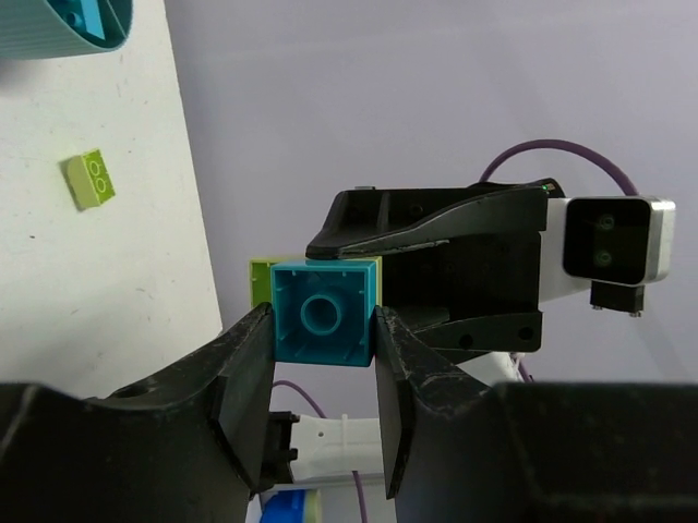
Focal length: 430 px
Who's closer to the camera, point (86, 271) or point (24, 78)?
Answer: point (24, 78)
How much distance separates the camera from point (94, 227)?
Answer: around 0.42 m
Which of point (373, 341) and point (290, 446) is at the greater distance from the camera?
Answer: point (290, 446)
